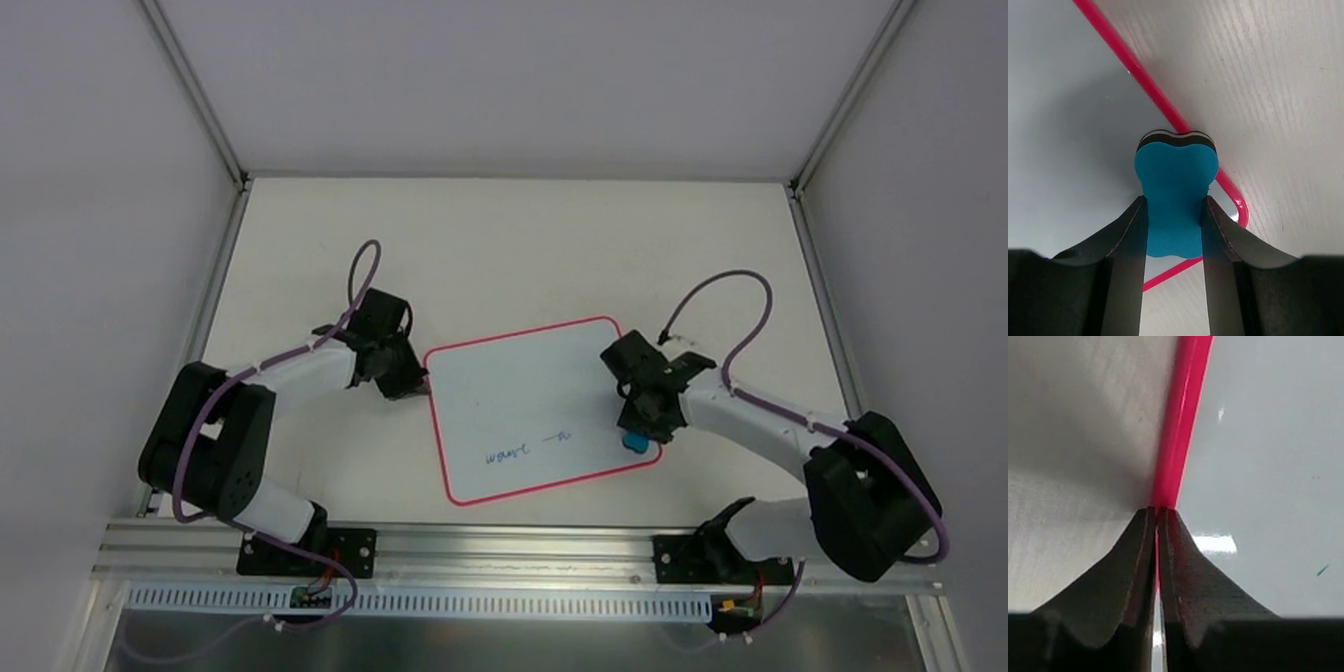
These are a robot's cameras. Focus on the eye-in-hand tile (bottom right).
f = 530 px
Estimate the real-world distance between the spot at (1239, 396) and the spot at (1323, 603). Tell me briefly.
=> Roughly 114 mm in a straight line.
Along the viewing direction, how far away is the spot at (1335, 560)? Tell me briefly.
=> Maybe 200 mm.
How far does the camera sit from the spot at (1239, 396)? Tell me briefly.
=> It's about 136 mm away.
Is the spot at (1226, 420) out past 290 mm from the camera?
=> no
How much distance separates the camera from the spot at (1316, 351)? Tell me briefly.
=> It's about 136 mm away.
Checking: how far is the spot at (1335, 560) from the spot at (1226, 420)? Tell me briefly.
=> They're about 86 mm apart.
Depth to the spot at (1026, 411), please. Tell me briefly.
=> 116 mm or so.
